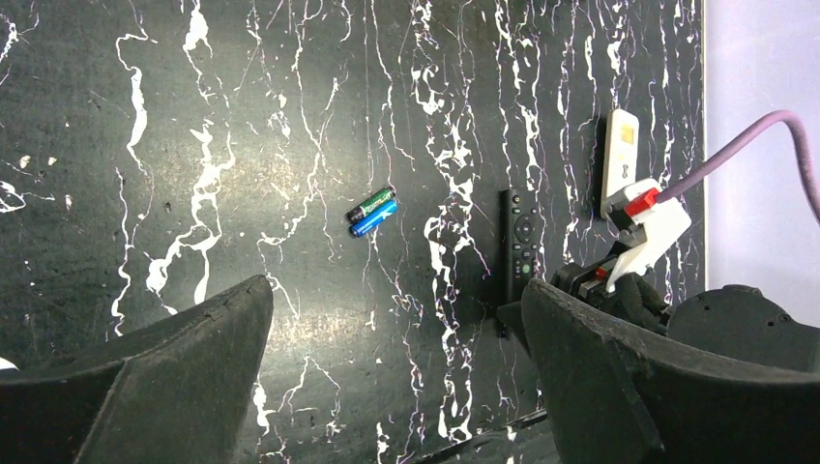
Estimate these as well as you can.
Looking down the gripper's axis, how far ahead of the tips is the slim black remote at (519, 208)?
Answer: About 8.1 in
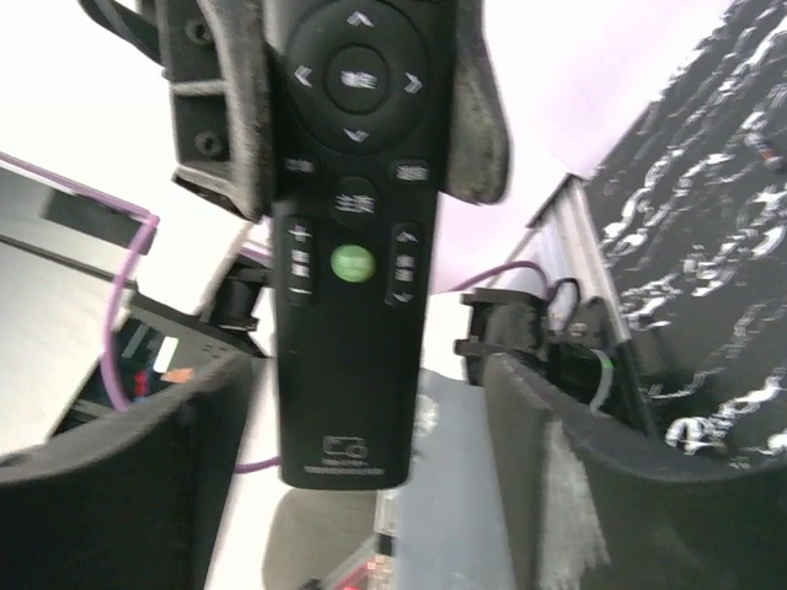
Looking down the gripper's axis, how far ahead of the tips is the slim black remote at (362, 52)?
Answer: About 1.0 in
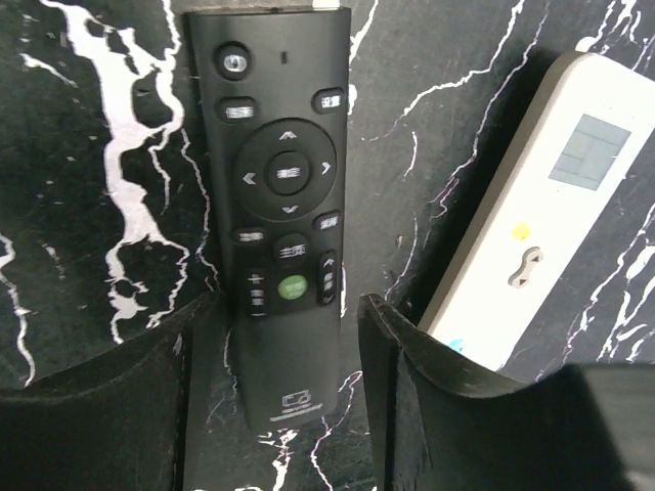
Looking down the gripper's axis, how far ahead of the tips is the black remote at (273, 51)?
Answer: About 0.9 in
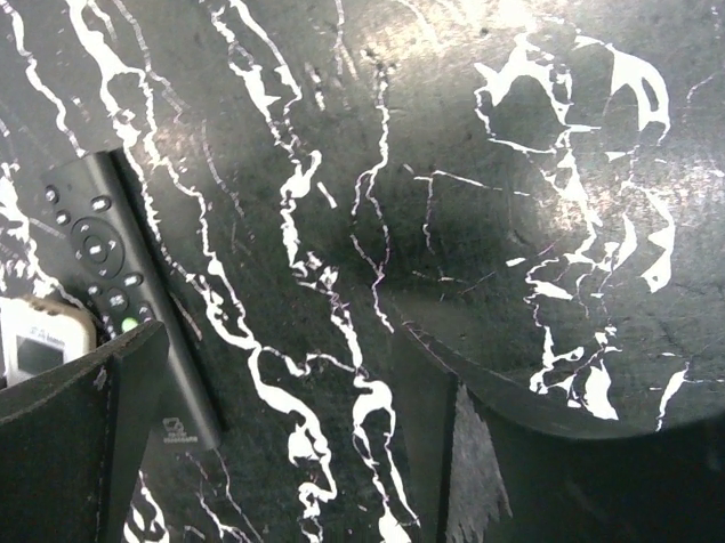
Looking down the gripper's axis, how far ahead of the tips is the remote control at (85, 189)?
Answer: About 3.4 in
